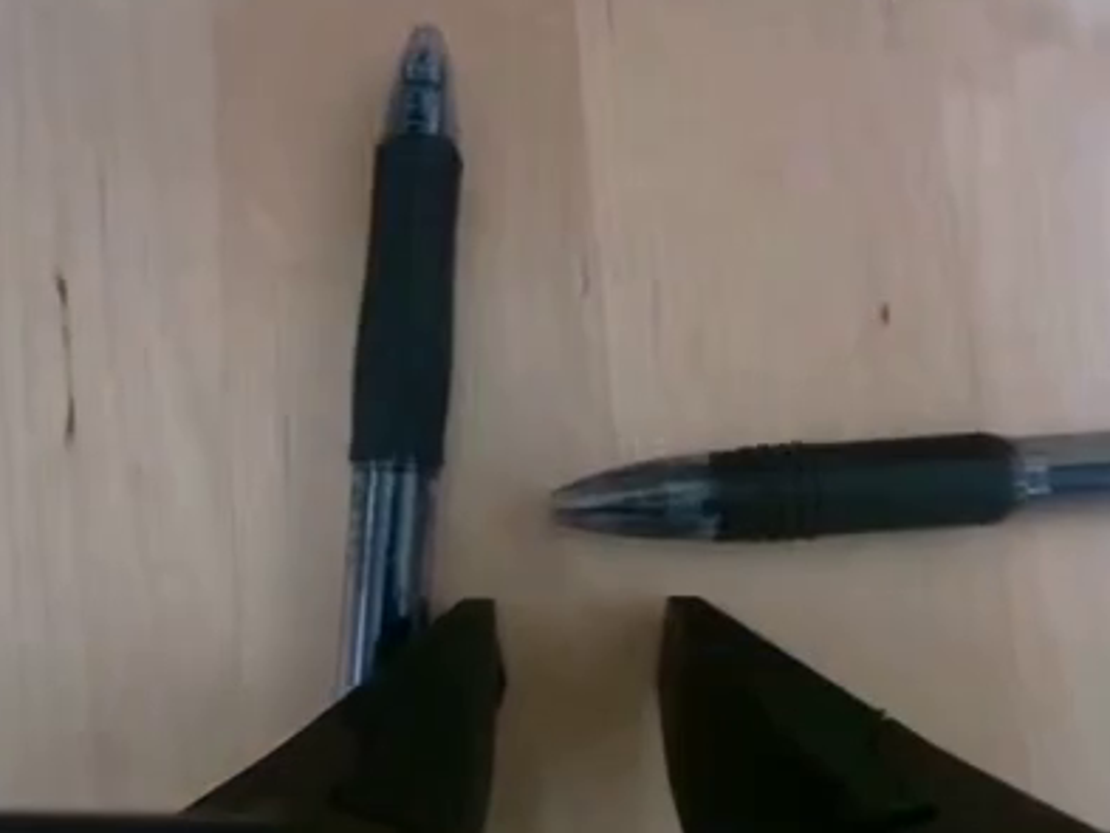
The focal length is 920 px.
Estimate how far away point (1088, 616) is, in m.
0.10
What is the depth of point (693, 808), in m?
0.09
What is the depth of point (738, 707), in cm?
7.8
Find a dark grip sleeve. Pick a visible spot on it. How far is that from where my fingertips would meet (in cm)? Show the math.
Where the fingertips would meet: pixel (576, 640), depth ~ 11.0 cm
Dark grip sleeve: pixel (806, 489), depth ~ 10.0 cm
Ahead = object depth - fingertip depth = 10.0 - 11.0 = -1.0 cm
Right of the fingertips ~ 2.4 cm
Down from the fingertips ~ -1.8 cm
Straight-line distance = sqrt(ahead**2 + right**2 + down**2) = sqrt((-1.0)**2 + 2.4**2 + (-1.8)**2) = 3.2 cm
